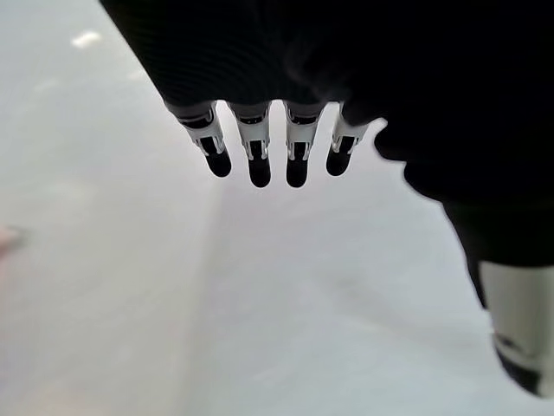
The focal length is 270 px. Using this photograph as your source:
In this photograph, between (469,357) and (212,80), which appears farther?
(469,357)

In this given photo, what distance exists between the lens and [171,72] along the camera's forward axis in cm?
6.5

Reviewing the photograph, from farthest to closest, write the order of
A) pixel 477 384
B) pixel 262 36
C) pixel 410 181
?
pixel 477 384
pixel 410 181
pixel 262 36

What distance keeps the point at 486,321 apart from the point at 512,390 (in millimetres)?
126

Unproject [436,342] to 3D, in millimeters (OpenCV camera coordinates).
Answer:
(340, 263, 601)

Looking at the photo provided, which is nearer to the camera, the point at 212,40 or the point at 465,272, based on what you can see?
the point at 212,40

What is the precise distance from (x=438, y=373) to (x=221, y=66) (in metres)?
0.719

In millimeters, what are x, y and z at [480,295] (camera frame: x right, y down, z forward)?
(116, 42, 160)

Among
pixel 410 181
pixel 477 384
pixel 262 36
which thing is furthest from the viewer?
pixel 477 384

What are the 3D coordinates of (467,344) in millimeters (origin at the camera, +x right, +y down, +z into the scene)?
(388, 254, 572)

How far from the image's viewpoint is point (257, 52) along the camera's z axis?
0.056 m

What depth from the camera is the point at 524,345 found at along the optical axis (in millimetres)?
148

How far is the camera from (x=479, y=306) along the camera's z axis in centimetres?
58.3

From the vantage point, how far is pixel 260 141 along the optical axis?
15.6 cm

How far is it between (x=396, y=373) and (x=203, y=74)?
72.7 centimetres

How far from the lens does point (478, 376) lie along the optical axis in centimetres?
54.5

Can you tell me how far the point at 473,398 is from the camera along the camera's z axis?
538 millimetres

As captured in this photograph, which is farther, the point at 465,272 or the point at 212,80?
the point at 465,272

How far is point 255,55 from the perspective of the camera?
5.7 centimetres

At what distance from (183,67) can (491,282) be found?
0.168 m

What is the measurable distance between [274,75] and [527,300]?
0.158m

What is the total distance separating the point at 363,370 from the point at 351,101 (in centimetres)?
72.8

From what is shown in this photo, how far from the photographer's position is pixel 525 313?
13.7 cm
